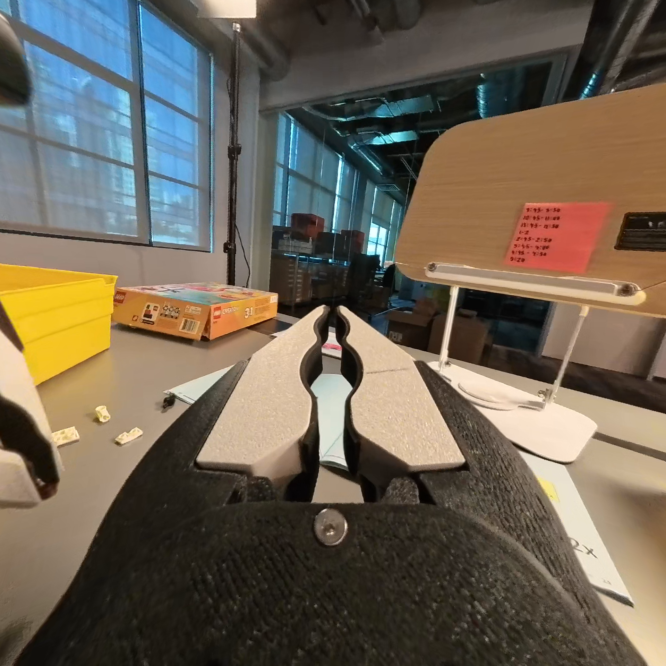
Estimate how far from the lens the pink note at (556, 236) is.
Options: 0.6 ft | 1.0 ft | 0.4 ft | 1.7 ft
1.0 ft
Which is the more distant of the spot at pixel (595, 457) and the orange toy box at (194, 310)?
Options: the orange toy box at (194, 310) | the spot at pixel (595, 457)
the orange toy box at (194, 310)
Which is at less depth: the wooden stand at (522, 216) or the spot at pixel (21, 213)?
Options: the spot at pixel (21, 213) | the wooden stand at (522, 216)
the wooden stand at (522, 216)
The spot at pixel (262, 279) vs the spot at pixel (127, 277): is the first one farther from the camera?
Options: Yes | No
Yes
